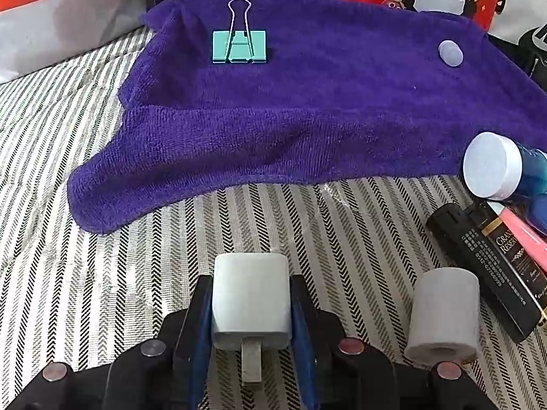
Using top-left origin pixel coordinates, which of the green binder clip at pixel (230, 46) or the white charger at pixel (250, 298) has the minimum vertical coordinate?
the green binder clip
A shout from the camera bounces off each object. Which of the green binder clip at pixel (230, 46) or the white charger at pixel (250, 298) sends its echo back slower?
the green binder clip
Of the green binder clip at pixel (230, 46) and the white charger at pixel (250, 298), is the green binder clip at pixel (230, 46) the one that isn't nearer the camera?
yes
